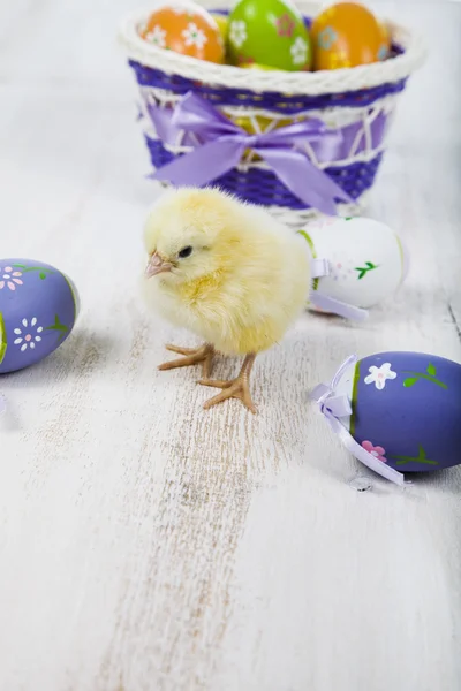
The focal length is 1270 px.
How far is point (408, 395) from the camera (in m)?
0.48
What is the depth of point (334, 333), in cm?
59.5
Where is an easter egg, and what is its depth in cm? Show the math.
Location: (356, 259)
Endpoints: (300, 230), (400, 283)
Apparent span = √((400 - 300)² + (283 - 230)²) = 113 px
Physical span ≈ 5.2 cm
Distance from the camera = focal length · physical span / apparent span = 1270 · 5.2 / 113 = 58.4 cm
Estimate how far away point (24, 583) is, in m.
0.45
